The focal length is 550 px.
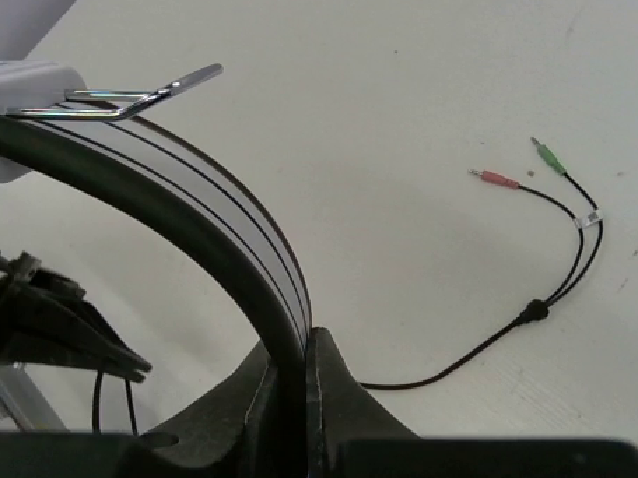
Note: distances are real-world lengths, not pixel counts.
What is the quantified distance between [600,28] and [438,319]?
0.33 metres

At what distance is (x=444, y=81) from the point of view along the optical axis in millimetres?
575

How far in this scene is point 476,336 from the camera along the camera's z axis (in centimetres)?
46.1

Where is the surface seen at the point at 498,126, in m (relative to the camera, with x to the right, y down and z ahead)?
(0.173, -0.108, 0.535)

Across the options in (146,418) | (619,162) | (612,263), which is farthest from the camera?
(146,418)

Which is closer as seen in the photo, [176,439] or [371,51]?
[176,439]

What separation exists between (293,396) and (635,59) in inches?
21.45

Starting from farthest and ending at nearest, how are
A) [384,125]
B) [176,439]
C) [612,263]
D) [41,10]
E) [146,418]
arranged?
[41,10], [384,125], [146,418], [612,263], [176,439]

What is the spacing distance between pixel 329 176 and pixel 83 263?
30.5 centimetres

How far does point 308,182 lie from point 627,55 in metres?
0.33

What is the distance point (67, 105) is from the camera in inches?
4.12

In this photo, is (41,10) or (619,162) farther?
(41,10)

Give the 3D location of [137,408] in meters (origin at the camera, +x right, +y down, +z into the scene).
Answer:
(-0.181, 0.170, 0.535)

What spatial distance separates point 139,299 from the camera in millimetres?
588

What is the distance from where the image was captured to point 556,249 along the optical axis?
0.47 m

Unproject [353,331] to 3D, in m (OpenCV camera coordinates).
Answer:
(0.031, 0.085, 0.497)

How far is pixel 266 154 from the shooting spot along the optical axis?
0.61 m

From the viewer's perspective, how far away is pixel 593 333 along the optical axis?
1.421 ft

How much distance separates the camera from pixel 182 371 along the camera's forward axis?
53.6 centimetres

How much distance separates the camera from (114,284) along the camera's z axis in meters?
0.61

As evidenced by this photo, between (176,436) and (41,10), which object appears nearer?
(176,436)

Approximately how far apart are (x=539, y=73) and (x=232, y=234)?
0.52m

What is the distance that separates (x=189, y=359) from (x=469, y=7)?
47.3 centimetres
